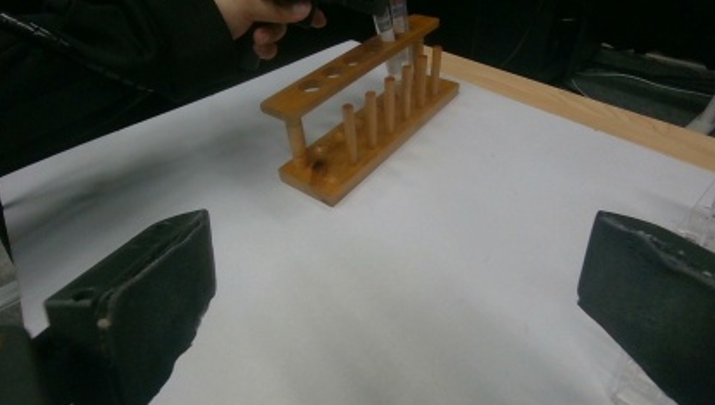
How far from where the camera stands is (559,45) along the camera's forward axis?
4.870 ft

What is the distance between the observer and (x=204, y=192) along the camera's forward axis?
36.3 cm

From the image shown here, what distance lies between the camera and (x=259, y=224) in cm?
32.4

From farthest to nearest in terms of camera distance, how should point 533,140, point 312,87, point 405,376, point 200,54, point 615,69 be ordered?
point 615,69, point 533,140, point 312,87, point 200,54, point 405,376

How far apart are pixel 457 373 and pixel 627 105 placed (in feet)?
5.681

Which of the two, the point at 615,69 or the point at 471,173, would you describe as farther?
the point at 615,69

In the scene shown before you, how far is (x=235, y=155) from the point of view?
402mm

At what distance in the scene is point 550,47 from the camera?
57.06 inches

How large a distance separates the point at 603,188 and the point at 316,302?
0.859ft

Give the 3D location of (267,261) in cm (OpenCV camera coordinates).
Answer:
(-7.0, 4.6, 29.4)

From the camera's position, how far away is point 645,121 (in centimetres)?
42.2

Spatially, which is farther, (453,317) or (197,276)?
(453,317)

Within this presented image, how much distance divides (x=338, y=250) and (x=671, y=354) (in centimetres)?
24.0

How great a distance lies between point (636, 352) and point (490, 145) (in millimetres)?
327

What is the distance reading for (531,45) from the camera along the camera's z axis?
142.1 centimetres

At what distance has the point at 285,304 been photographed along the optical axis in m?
0.264

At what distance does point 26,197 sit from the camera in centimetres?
37.3

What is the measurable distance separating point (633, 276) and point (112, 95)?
34.0cm

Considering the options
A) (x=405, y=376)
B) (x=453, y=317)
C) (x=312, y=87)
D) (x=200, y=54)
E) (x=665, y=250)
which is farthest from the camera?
(x=312, y=87)

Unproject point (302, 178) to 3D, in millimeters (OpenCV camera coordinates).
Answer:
(-50, -22, 342)

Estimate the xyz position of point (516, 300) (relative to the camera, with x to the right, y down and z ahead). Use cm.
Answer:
(10.7, 6.6, 25.2)

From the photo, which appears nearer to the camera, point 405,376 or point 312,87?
point 405,376

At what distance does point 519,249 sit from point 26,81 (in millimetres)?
366
